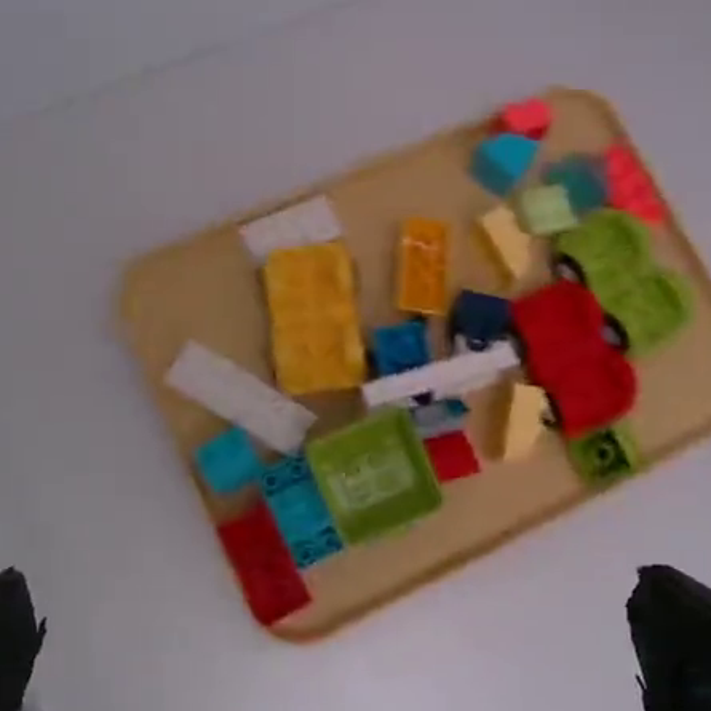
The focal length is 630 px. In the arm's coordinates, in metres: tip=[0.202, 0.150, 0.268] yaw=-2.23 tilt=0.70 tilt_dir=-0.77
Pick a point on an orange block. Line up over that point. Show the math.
Orange block: pixel (424, 270)
Where the gripper would land: (294, 550)
Error right in the picture ≈ 0.083 m
Error up in the picture ≈ 0.176 m
Picture right, in the arm's axes = (cos(yaw), sin(yaw)) = (cos(-2.23), sin(-2.23)) = (-0.612, -0.790)
Picture up, in the arm's axes = (-sin(yaw), cos(yaw)) = (0.790, -0.612)
Move = error right · picture right + error up · picture up = 0.083 · (-0.612, -0.790) + 0.176 · (0.790, -0.612) = (0.088, -0.173) m
Target = tip + move = (0.202, 0.150) + (0.088, -0.173) = (0.290, -0.023) m
Distance to move = √(0.088² + (-0.173)²) = 0.194 m
Lined up already (within 0.02 m)? 0.194 ≥ 0.02, so no
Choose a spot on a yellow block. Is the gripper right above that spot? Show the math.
Yellow block: pixel (315, 321)
Where the gripper would land: (294, 550)
Error right in the picture ≈ 0.012 m
Error up in the picture ≈ 0.138 m
Picture right, in the arm's axes = (cos(yaw), sin(yaw)) = (cos(-2.23), sin(-2.23)) = (-0.612, -0.790)
Picture up, in the arm's axes = (-sin(yaw), cos(yaw)) = (0.790, -0.612)
Move = error right · picture right + error up · picture up = 0.012 · (-0.612, -0.790) + 0.138 · (0.790, -0.612) = (0.102, -0.094) m
Target = tip + move = (0.202, 0.150) + (0.102, -0.094) = (0.304, 0.056) m
Distance to move = √(0.102² + (-0.094)²) = 0.139 m
Lined up (within 0.02 m)? 0.139 ≥ 0.02, so no
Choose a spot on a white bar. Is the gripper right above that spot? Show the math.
White bar: pixel (443, 376)
Where the gripper would land: (294, 550)
Error right in the picture ≈ 0.088 m
Error up in the picture ≈ 0.101 m
Picture right, in the arm's axes = (cos(yaw), sin(yaw)) = (cos(-2.23), sin(-2.23)) = (-0.612, -0.790)
Picture up, in the arm's axes = (-sin(yaw), cos(yaw)) = (0.790, -0.612)
Move = error right · picture right + error up · picture up = 0.088 · (-0.612, -0.790) + 0.101 · (0.790, -0.612) = (0.026, -0.131) m
Target = tip + move = (0.202, 0.150) + (0.026, -0.131) = (0.228, 0.019) m
Distance to move = √(0.026² + (-0.131)²) = 0.134 m
Lined up (within 0.02 m)? 0.134 ≥ 0.02, so no
